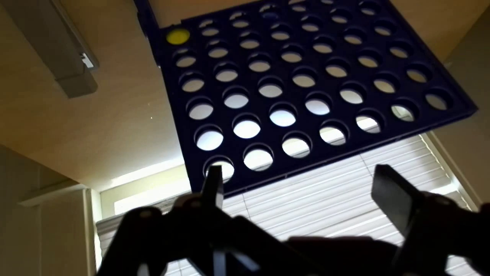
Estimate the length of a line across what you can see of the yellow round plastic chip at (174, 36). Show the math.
Actual size ≈ 2.6 cm
Edge pixels: (166, 36), (189, 36)
Size in the image = 189 - 166 = 23 px
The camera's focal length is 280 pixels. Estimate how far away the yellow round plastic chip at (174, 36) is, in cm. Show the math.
Depth = focal length * actual size / size in the image = 280 * 2.6 / 23 = 31.7 cm
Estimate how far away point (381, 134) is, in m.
0.240
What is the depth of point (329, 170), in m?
0.721
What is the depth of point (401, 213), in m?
0.132
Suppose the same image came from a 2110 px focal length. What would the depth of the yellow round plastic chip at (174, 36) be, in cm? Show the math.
Depth = focal length * actual size / size in the image = 2110 * 2.6 / 23 = 238.5 cm
